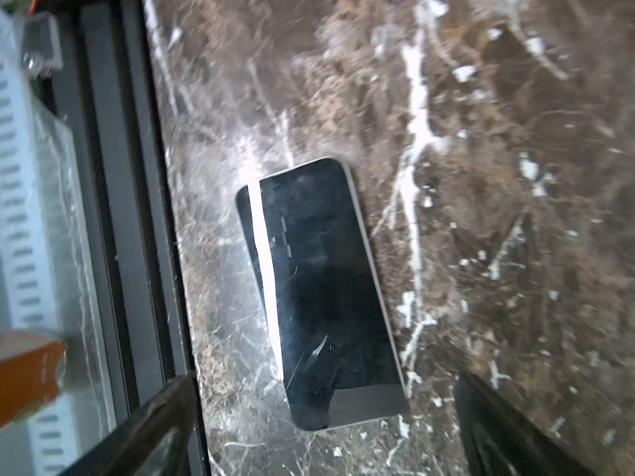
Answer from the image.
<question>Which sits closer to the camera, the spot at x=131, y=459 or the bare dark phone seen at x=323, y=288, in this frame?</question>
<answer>spot at x=131, y=459</answer>
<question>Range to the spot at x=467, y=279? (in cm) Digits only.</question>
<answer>15.2</answer>
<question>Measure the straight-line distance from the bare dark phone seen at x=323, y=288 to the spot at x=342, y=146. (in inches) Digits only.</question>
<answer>3.2</answer>
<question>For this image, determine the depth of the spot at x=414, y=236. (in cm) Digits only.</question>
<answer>15.6</answer>
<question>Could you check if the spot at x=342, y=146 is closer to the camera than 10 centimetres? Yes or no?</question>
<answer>No</answer>
